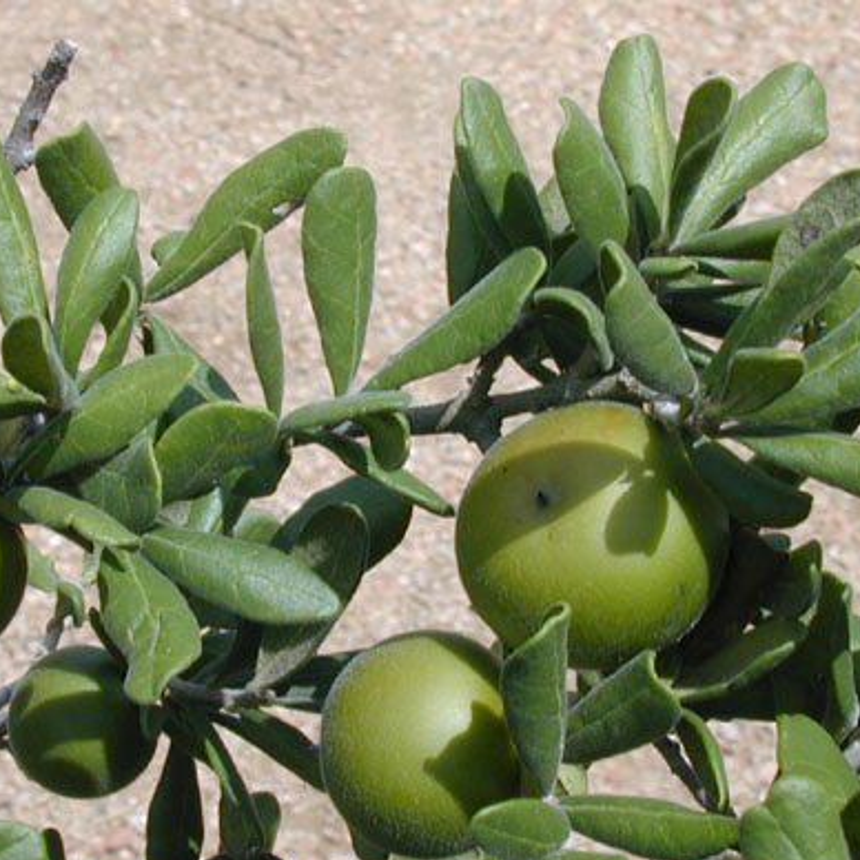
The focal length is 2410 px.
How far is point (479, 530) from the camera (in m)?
0.219
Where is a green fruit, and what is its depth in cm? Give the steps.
Position in the image: (590, 533)
Opposite edges: (464, 495), (721, 572)
Size in pixels = √((721 − 464)² + (572 − 495)²) = 268 px
Physical size ≈ 2.4 cm
Depth = focal length × physical size / size in pixels = 2410 × 2.4 / 268 = 21.6 cm
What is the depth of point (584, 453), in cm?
21.5
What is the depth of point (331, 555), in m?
0.229
